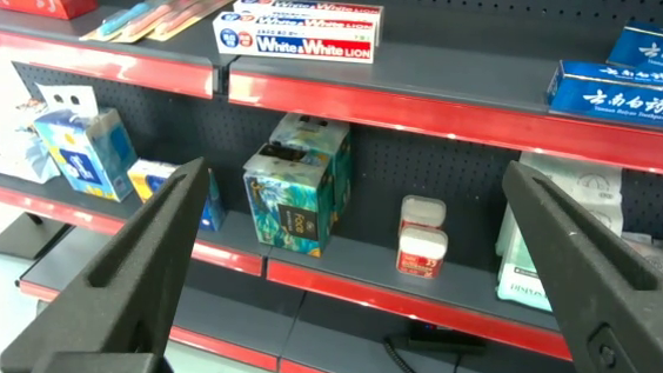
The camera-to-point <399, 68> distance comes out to 18.7 inches.
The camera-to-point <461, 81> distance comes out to 17.8 inches.
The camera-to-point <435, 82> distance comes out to 17.6 inches.
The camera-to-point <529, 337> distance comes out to 25.6 inches.
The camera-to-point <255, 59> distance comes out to 19.4 inches.
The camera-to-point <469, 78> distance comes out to 18.1 inches.
